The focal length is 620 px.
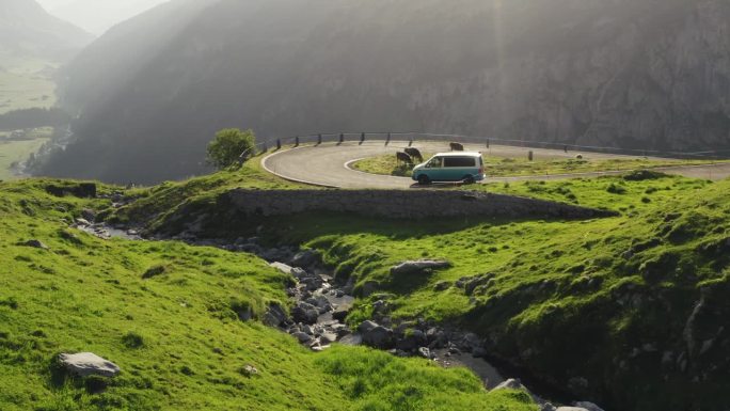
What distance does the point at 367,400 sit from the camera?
22328 mm

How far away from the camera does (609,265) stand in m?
28.7

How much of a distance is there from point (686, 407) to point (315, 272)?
25.7 meters

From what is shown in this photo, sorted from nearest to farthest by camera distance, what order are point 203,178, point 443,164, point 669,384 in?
point 669,384
point 443,164
point 203,178

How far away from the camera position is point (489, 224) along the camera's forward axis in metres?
44.2

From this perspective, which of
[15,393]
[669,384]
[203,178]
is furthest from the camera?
[203,178]

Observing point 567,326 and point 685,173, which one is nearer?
point 567,326

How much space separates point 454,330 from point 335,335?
5.70 m

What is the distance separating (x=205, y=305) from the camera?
29516mm

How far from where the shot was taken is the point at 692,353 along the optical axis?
22906 millimetres

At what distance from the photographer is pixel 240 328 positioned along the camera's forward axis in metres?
27.8

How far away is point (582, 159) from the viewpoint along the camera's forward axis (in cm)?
7600

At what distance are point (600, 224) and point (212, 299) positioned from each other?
23.0 m

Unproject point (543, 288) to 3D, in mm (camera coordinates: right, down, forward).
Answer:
(8453, 3936, 29438)

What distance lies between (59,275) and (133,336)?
7564 mm

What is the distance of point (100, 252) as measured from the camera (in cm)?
3603

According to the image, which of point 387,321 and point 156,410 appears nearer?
point 156,410

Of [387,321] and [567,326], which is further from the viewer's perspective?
[387,321]

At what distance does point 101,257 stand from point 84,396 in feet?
61.8

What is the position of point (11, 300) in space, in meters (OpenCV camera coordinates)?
(-12.07, 3.24, 21.23)

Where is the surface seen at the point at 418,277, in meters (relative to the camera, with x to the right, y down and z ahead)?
(3.09, 4.10, 35.69)

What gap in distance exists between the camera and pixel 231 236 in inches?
2093

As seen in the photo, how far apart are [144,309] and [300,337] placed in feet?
24.6
